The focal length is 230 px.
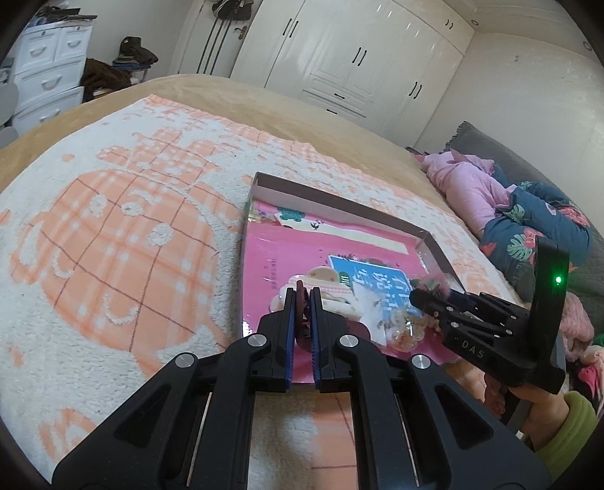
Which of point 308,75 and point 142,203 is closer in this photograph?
point 142,203

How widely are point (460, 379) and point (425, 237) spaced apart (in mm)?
242

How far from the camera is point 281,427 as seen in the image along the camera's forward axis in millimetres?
111

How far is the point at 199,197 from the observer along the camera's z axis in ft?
0.78

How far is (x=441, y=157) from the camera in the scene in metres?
1.07

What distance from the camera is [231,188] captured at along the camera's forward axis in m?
0.28

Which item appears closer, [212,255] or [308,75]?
[212,255]

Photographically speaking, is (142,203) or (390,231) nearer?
(142,203)

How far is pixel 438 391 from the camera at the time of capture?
5.1 centimetres

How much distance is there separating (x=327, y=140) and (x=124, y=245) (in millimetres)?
661

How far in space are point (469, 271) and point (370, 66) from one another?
2510 millimetres

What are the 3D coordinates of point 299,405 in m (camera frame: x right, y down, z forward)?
(-0.001, 0.111, 0.128)

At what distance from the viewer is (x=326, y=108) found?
2261 mm

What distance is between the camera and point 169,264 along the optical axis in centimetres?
16.5

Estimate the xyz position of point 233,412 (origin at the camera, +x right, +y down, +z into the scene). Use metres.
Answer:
(-0.017, 0.042, 0.044)

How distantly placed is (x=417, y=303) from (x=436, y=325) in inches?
1.68

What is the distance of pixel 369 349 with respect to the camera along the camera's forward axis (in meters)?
0.07

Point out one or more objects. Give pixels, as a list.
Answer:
- tan bed cover (211,87)
- clip (301,313)
